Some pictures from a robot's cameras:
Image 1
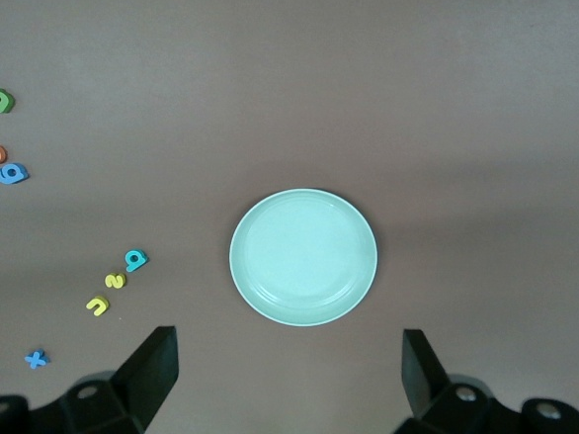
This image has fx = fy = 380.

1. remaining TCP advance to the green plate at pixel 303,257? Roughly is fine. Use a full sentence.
Ignoring sideways offset, the green plate at pixel 303,257 is ahead of the fingertips along the tool axis by 37 centimetres.
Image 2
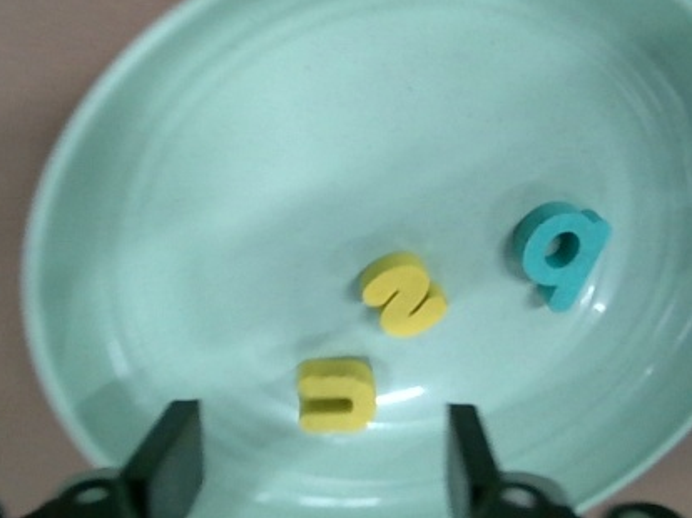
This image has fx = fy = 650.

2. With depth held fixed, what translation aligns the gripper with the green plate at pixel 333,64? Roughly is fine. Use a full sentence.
The gripper is lined up with the green plate at pixel 333,64 once it moves 0 centimetres right and 9 centimetres up.
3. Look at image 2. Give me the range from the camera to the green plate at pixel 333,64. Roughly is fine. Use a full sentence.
The camera sees the green plate at pixel 333,64 at a depth of 16 centimetres.
